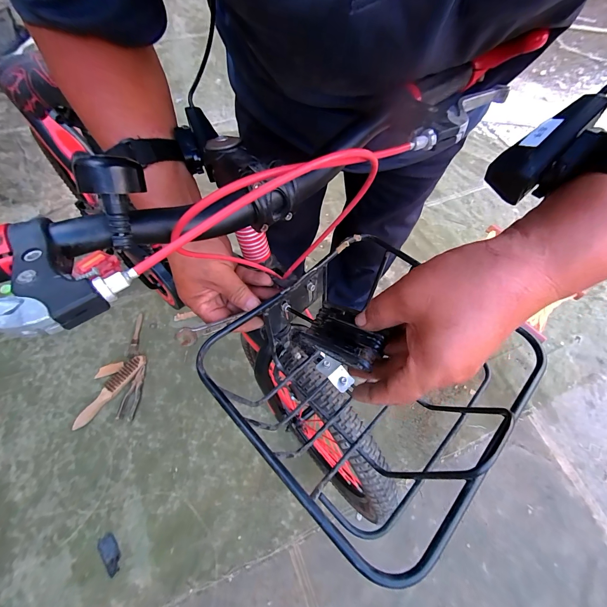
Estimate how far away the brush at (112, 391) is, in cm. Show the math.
Edges: (71, 428), (145, 356)
Real size across the line of sight ≈ 31.4 cm
Size in the image = √((145 − 71)² + (428 − 356)²) = 103 px
Focal length ≈ 290 px
Distance = focal length × real size ÷ size in the image = 290 × 31.4 ÷ 103 = 88.4 cm
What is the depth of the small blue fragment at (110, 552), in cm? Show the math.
Edges: (103, 536), (117, 571)
Real size across the line of sight ≈ 9.6 cm
Size in the image = √((117 − 103)² + (571 − 536)²) = 38 px
Distance = focal length × real size ÷ size in the image = 290 × 9.6 ÷ 38 = 73.3 cm
